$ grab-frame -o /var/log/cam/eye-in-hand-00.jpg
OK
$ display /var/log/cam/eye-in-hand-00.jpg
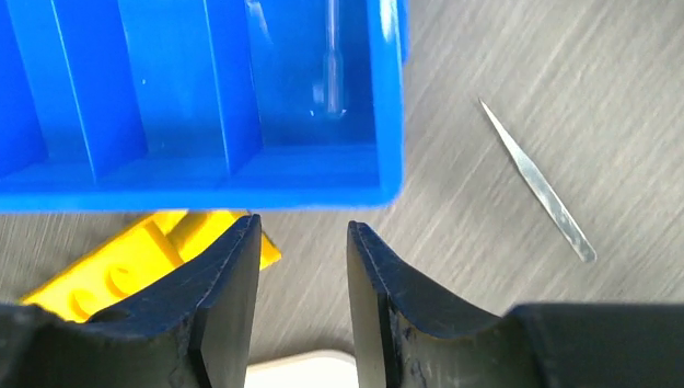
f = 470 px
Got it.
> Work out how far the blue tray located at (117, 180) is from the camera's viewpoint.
25.7cm.
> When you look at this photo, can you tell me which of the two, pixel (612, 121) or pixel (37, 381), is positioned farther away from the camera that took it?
Pixel (612, 121).
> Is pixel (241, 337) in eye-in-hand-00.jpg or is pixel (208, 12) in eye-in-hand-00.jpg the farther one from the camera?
Pixel (208, 12) in eye-in-hand-00.jpg.
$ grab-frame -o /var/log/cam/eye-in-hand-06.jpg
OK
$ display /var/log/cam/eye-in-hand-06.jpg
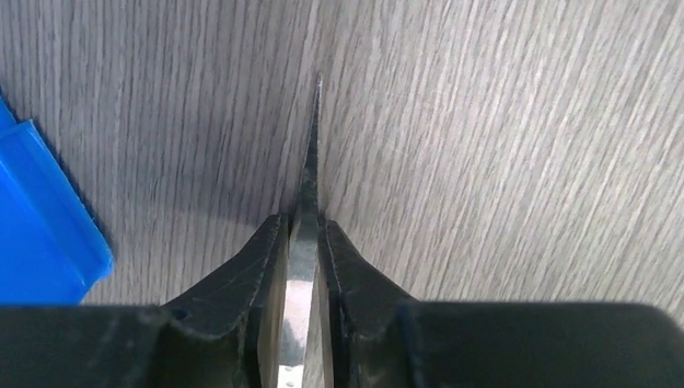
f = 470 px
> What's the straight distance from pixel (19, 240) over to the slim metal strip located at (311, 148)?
8.3cm.
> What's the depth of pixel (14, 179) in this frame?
12.1cm.
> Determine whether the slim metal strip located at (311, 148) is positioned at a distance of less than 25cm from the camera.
Yep.
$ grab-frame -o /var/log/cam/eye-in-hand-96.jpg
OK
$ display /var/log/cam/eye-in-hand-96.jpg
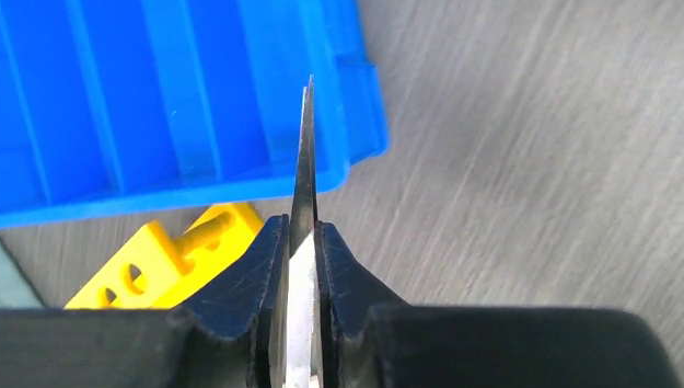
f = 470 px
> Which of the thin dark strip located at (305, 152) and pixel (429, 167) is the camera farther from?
Pixel (429, 167).
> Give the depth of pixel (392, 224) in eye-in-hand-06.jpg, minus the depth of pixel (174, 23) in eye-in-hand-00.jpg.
-12.6cm.
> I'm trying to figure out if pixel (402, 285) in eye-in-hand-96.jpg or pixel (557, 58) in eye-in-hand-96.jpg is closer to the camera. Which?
Pixel (557, 58) in eye-in-hand-96.jpg.
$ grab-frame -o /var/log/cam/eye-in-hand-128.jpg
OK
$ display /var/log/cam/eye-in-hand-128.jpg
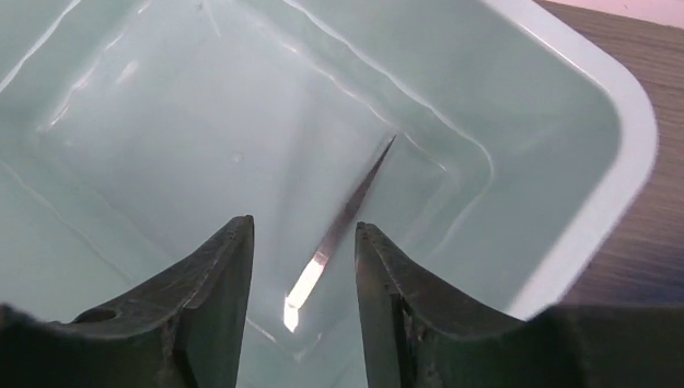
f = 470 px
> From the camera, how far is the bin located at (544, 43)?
16.6cm.
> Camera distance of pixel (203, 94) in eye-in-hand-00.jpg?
29.3cm.
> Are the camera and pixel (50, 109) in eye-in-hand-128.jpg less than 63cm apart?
Yep.
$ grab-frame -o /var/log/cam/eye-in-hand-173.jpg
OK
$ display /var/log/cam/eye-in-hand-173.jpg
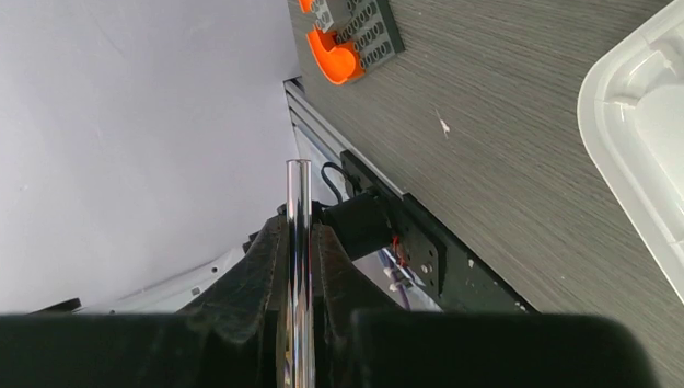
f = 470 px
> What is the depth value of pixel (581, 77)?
22.8cm.
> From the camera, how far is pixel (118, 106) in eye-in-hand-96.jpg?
30.7cm.
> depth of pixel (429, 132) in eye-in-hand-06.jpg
14.0cm.
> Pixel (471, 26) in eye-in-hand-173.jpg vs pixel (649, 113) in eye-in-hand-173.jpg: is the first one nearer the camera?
Nope.
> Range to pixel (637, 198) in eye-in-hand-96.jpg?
25.3cm.
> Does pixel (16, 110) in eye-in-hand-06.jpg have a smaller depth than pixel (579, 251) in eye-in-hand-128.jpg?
Yep.
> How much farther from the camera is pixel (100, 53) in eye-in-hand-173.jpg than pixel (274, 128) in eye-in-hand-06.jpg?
44.3cm.
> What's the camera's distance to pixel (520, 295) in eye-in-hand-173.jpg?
35.4cm.
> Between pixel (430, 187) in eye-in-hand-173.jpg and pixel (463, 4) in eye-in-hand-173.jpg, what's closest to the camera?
Pixel (463, 4) in eye-in-hand-173.jpg.
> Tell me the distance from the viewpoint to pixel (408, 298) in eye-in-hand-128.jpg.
8.6cm.
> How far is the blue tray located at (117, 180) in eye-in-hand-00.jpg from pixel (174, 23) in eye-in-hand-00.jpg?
10.2cm.
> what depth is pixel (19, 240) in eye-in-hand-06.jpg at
11.9cm.
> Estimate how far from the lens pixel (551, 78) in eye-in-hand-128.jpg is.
17.7cm.
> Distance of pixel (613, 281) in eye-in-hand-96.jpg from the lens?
26.8cm.
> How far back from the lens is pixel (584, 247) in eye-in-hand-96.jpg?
26.9cm.
